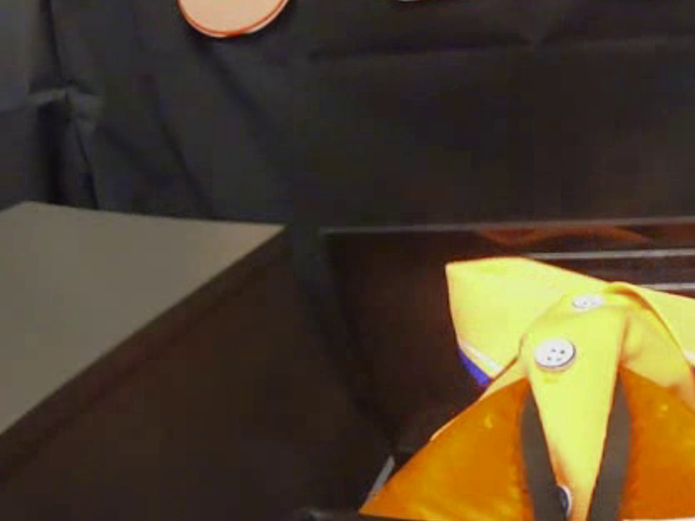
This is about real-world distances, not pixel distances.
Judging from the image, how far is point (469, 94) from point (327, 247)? 40.9 cm
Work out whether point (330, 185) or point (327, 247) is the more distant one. Point (330, 185)
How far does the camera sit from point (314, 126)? 77.5 cm
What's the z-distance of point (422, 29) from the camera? 62.2 cm
